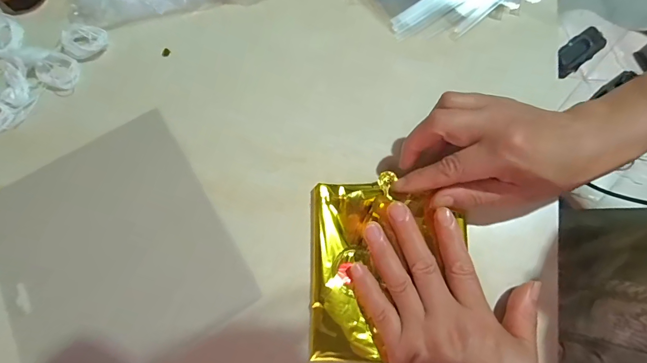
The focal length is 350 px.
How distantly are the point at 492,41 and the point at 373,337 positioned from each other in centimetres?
29.2

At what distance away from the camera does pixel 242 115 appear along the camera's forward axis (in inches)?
11.94

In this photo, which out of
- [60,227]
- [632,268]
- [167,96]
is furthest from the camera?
[167,96]

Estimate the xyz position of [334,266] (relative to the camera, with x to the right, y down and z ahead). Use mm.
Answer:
(8, 64, 263)

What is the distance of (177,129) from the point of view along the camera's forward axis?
308 mm

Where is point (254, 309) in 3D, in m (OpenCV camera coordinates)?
(-0.051, 0.095, 0.259)

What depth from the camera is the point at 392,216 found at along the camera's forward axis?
0.257m

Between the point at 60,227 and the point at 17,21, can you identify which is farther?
the point at 17,21

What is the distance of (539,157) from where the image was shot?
0.231m

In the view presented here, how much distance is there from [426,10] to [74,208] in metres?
0.362

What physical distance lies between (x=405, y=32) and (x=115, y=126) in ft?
0.926

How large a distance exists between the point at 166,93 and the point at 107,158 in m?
0.078

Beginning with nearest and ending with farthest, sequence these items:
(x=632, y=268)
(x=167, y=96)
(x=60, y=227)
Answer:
(x=632, y=268) < (x=60, y=227) < (x=167, y=96)

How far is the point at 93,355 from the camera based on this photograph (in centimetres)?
24.6

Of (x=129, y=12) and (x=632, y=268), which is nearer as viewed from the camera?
(x=632, y=268)

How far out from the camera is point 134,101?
32.1 centimetres

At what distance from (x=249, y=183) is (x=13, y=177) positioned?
0.201 m

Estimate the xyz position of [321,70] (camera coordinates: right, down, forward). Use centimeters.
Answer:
(-0.2, -10.2, 31.8)

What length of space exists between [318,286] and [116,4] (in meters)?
0.327

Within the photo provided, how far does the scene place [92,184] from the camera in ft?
0.984

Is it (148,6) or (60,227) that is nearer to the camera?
(60,227)

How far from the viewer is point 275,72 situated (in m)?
0.312

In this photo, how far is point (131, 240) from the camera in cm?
29.1
